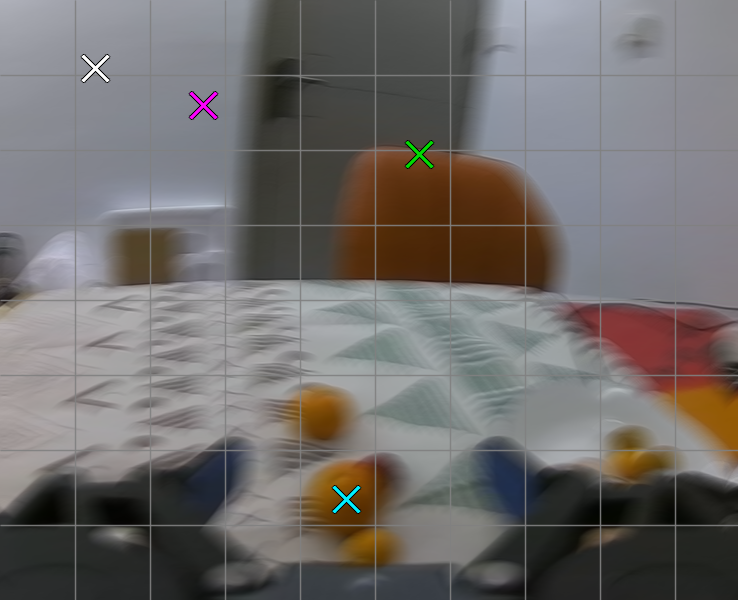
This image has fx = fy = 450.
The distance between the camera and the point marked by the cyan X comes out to 21.6 centimetres.
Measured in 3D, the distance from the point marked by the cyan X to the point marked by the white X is 170.7 centimetres.
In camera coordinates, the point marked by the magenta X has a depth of 142.5 centimetres.
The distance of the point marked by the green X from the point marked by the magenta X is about 99.7 centimetres.
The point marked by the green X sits 84.8 centimetres from the camera.
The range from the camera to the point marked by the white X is 123.2 centimetres.
